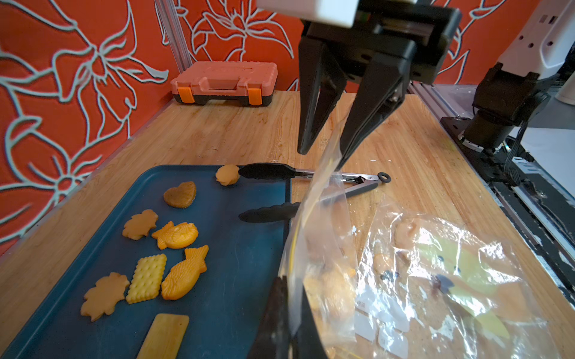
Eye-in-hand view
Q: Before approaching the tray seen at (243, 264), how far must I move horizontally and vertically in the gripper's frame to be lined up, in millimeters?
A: 61mm left / 123mm down.
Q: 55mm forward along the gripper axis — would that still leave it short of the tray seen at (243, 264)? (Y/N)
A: Y
